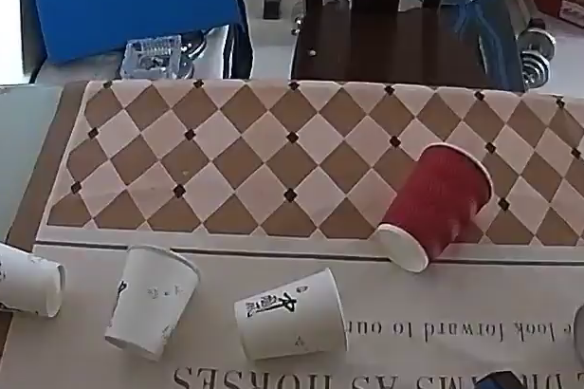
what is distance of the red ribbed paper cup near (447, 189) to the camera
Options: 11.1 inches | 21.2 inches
21.2 inches
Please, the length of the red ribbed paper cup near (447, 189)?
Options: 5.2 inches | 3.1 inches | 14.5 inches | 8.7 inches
5.2 inches
